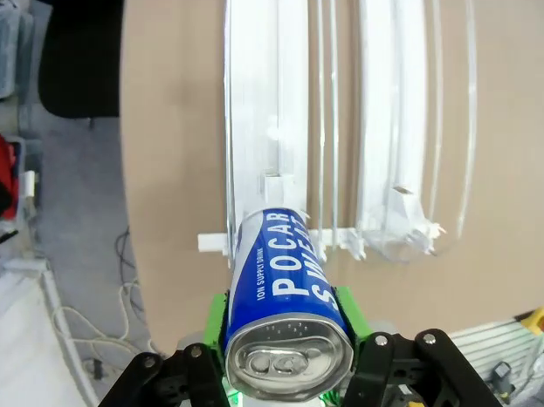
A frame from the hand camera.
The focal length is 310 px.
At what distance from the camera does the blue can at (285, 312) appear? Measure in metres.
0.105 metres
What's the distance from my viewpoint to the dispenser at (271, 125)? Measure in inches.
10.3 inches
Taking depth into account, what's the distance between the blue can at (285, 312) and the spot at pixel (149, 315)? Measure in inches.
10.3 inches
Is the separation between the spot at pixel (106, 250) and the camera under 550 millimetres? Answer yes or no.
No
